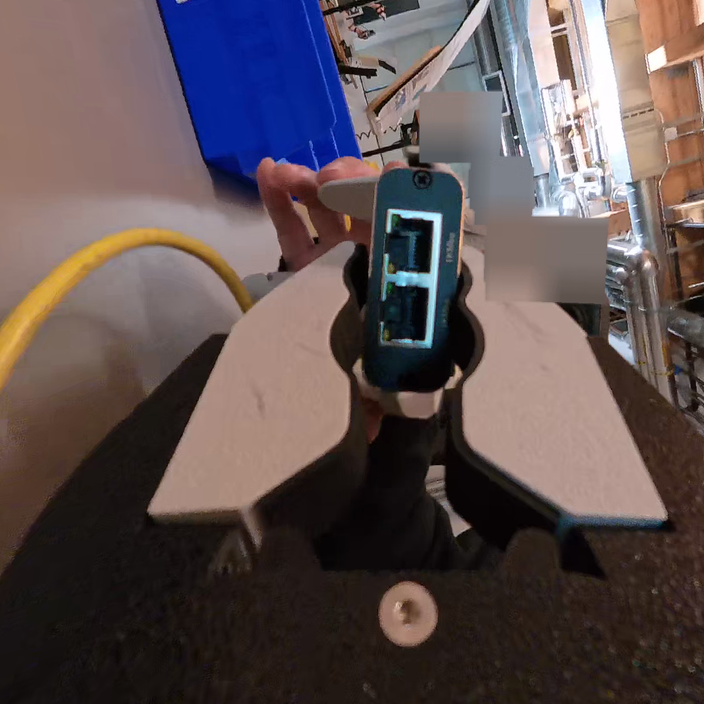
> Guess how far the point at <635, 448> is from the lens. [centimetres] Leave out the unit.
7
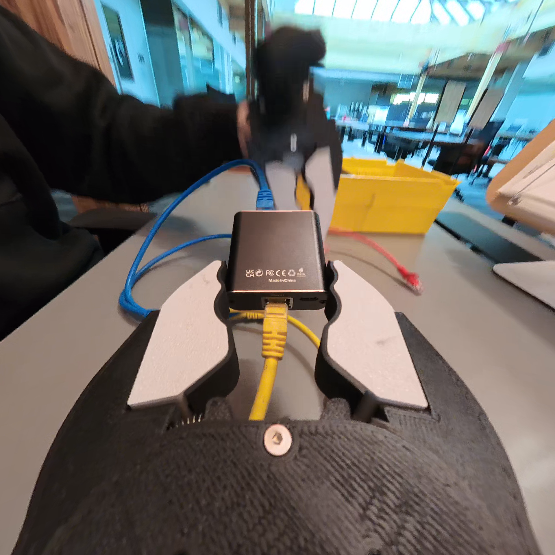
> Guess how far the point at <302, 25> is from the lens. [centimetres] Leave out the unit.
452
